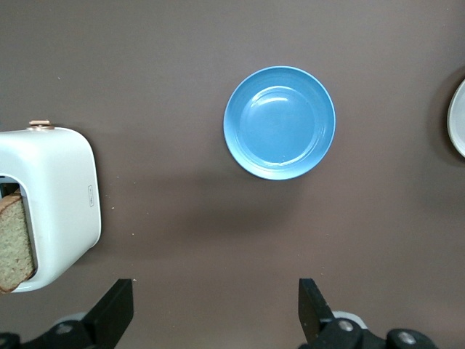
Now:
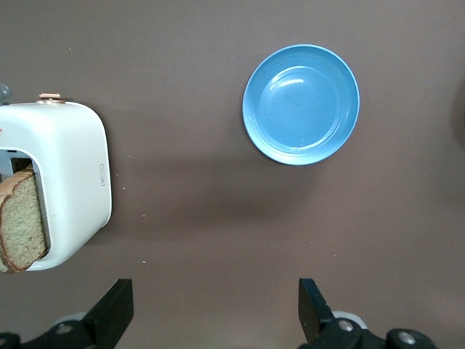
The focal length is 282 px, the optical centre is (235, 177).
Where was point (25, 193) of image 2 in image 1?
[12, 217]
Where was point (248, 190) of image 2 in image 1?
[234, 205]
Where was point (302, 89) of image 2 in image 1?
[280, 107]
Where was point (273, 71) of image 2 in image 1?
[252, 92]
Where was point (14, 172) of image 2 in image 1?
[3, 197]
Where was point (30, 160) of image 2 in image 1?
[18, 184]
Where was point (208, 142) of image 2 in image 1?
[192, 160]
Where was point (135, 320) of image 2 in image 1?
[127, 339]
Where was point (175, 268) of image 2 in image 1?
[165, 285]
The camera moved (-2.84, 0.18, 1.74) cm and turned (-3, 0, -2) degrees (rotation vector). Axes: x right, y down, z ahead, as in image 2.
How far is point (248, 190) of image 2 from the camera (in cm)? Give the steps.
Match in image 1: (234, 205)
Lens distortion: small
With the camera's turn undone = (234, 205) rotated by (3, 0, 2) degrees = (233, 190)
Disparity in x = 233 − 248 = -15 px
Pixels from centre = 233 − 235 = -2 px
Depth = (focal length × move right − pixels from centre × move ahead) ÷ disparity = (282 × (-2.84) − (-2) × 1.74) ÷ (-15) = (-800.88 − (-3.48)) ÷ (-15) = -797.4 ÷ (-15) = 53.2 cm
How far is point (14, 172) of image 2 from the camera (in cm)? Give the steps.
Match in image 1: (3, 197)
Lens distortion: small
With the camera's turn undone = (3, 197) rotated by (3, 0, 2) degrees = (3, 174)
Disparity in x = 3 − 14 = -11 px
Pixels from centre = 3 − 235 = -232 px
Depth = (focal length × move right − pixels from centre × move ahead) ÷ disparity = (282 × (-2.84) − (-232) × 1.74) ÷ (-11) = (-800.88 − (-403.68)) ÷ (-11) = -397.2 ÷ (-11) = 36.1 cm
